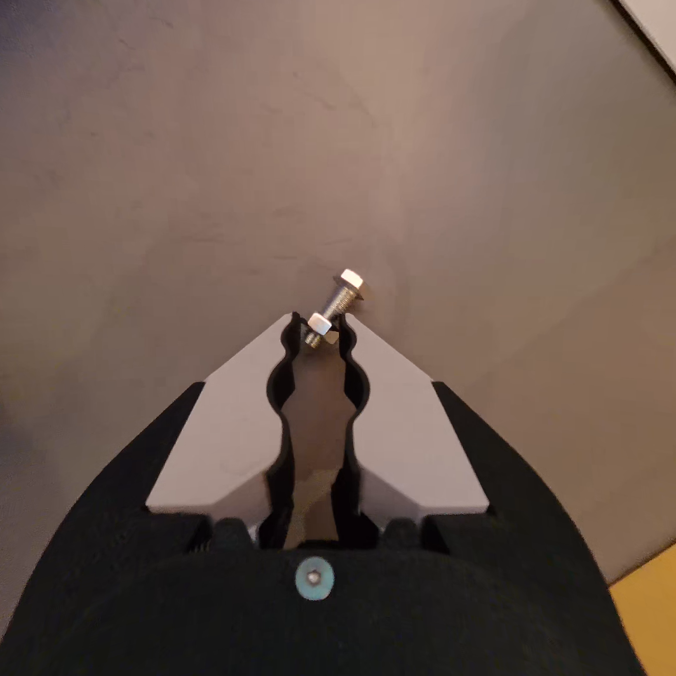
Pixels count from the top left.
Question: Is the gap between the camera and the point at (437, 497) smaller than 3.6 cm? True or false?
Answer: false

Question: How far from the camera would you say the point at (633, 370) is? Round it.
Answer: 17 cm

Question: Would you say the point at (454, 78) sits under 35 cm away from the camera? True or false?
Answer: true

